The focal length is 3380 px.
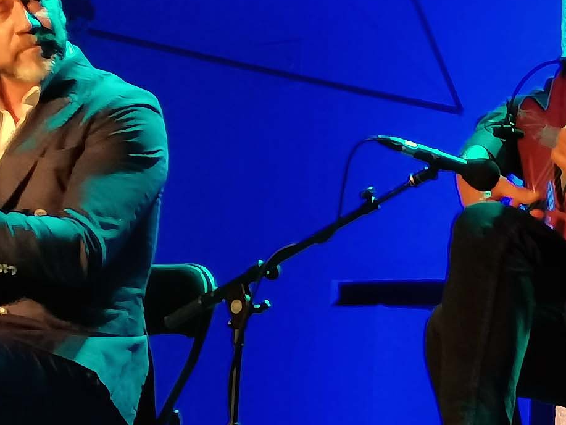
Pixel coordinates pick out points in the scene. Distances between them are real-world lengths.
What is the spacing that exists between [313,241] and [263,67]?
29.2 ft

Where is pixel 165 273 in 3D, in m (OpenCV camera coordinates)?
(-0.24, 0.13, 6.90)

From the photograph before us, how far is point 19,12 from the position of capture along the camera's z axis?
22.0ft

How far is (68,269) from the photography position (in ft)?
19.6

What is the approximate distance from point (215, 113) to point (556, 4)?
1.63 meters

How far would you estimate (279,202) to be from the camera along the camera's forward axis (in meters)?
14.1

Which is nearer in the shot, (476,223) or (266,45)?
(476,223)

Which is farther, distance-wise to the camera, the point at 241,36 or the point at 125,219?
the point at 241,36

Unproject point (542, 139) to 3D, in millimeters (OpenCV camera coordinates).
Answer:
(364, -102, 4740)

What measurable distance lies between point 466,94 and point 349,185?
0.61 m

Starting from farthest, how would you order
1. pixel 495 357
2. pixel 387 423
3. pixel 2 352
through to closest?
pixel 387 423 → pixel 2 352 → pixel 495 357

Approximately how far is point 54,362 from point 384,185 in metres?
8.07

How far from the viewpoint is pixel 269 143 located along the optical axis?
14197 millimetres

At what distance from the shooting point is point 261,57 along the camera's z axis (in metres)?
14.3

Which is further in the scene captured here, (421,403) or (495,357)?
(421,403)

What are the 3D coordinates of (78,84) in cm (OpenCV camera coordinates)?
(-40, -25, 669)

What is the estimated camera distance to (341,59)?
46.9ft

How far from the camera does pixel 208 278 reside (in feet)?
22.1

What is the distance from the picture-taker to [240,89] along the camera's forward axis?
14.2 meters

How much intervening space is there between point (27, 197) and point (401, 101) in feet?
25.5

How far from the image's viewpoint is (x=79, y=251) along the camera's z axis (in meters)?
5.97

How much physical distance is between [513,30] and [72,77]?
7.03m

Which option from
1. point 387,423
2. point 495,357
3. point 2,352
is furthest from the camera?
point 387,423
